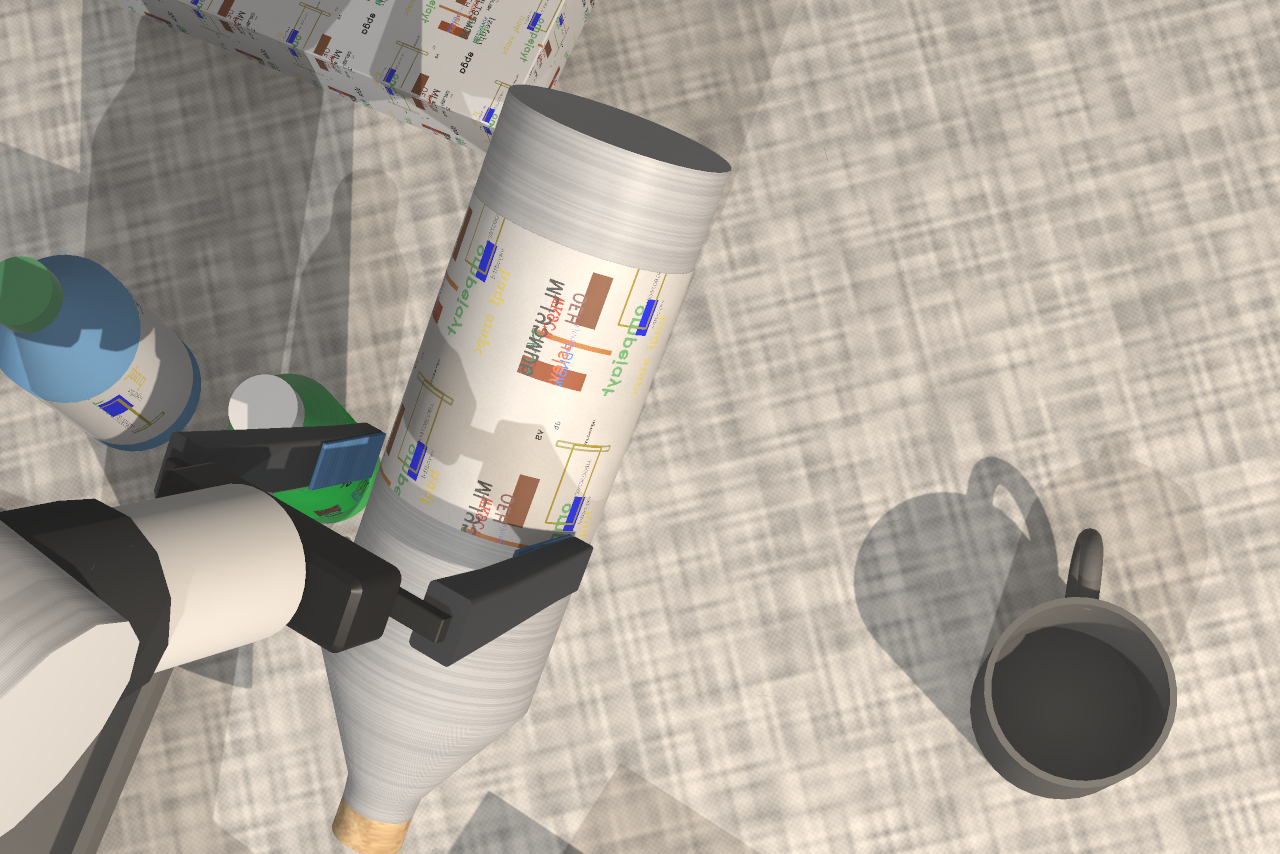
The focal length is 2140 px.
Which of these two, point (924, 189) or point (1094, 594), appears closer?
point (1094, 594)

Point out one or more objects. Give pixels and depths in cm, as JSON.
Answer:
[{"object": "bottle", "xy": [515, 420], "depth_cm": 78.5}]

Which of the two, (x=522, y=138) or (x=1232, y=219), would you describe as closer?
(x=522, y=138)

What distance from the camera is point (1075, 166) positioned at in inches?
41.13

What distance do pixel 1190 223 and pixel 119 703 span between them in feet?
1.841

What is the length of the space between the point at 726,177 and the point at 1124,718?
34.9 centimetres

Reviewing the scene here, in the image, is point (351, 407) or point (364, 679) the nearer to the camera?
point (364, 679)

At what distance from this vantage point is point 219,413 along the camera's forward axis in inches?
41.28

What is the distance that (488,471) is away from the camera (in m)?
0.791

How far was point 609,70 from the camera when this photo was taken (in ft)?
3.525

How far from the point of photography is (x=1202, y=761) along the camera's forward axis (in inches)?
38.41

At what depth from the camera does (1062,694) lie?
3.226 ft

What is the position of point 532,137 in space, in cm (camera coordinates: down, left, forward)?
(-10.3, 3.8, 76.6)

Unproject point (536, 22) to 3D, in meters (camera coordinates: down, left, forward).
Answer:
(-0.194, 0.050, 1.028)

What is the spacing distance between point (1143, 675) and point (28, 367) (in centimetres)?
50.9

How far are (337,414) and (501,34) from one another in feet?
0.690

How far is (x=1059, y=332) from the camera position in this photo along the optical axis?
102.6 centimetres

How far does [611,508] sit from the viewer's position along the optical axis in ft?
3.356
